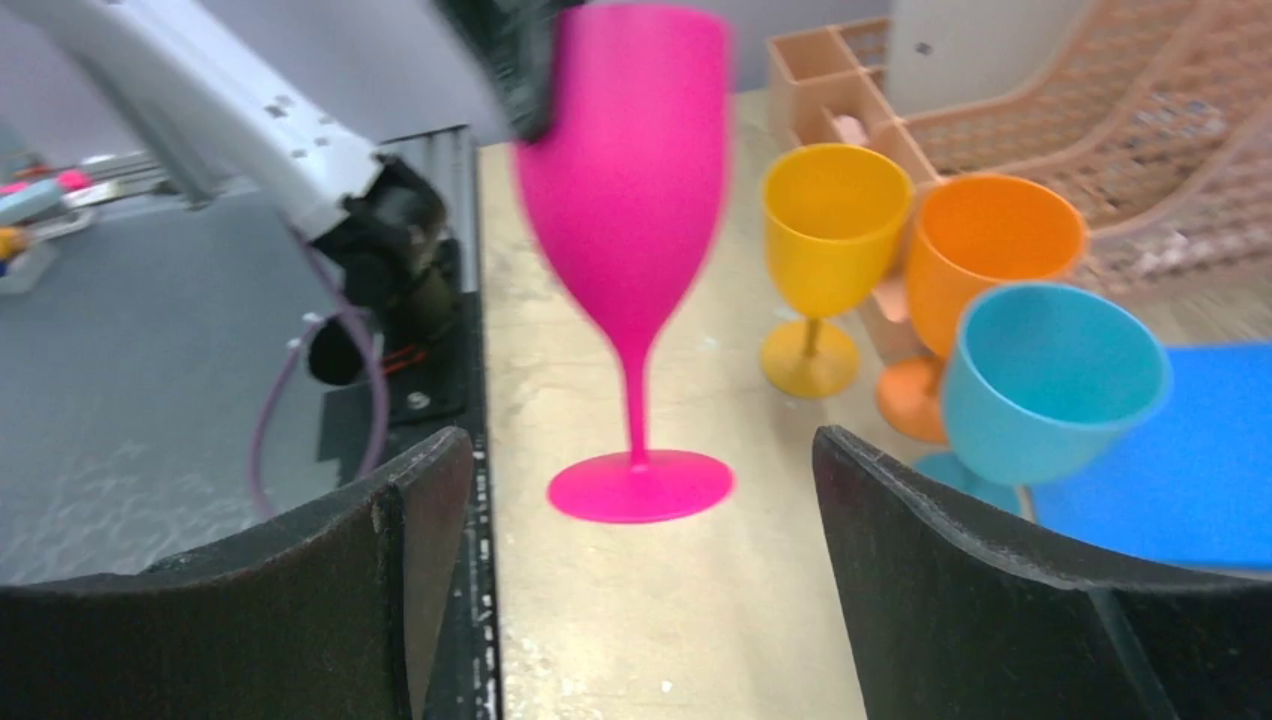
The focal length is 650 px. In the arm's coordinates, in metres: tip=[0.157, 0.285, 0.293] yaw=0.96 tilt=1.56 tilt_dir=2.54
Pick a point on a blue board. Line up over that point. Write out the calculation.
Blue board: at (1167, 503)
Going straight down, the gripper lands at: (704, 702)
Error right in the image ≈ 0.292 m
Error up in the image ≈ 0.103 m
Image right, in the arm's axes = (cos(yaw), sin(yaw)) = (cos(0.96), sin(0.96)) = (0.574, 0.819)
Image up, in the arm's axes = (-sin(yaw), cos(yaw)) = (-0.819, 0.574)
Move = error right × image right + error up × image up = 0.292 × (0.574, 0.819) + 0.103 × (-0.819, 0.574) = (0.083, 0.298) m
Goal = tip + move = (0.157, 0.285) + (0.083, 0.298) = (0.240, 0.583) m
Distance to move = √(0.083² + 0.298²) = 0.309 m
Lined up before moving (within 0.02 m)? 0.309 ≥ 0.02, so no
